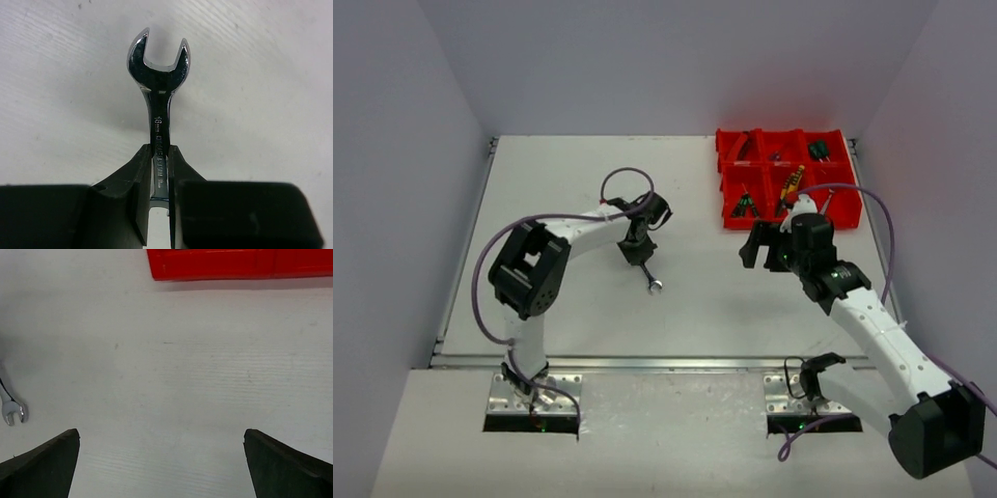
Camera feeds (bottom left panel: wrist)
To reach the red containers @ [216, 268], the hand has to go right.
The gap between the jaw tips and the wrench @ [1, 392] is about 30.7 centimeters.
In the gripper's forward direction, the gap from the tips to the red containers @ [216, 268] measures 18.8 centimeters.
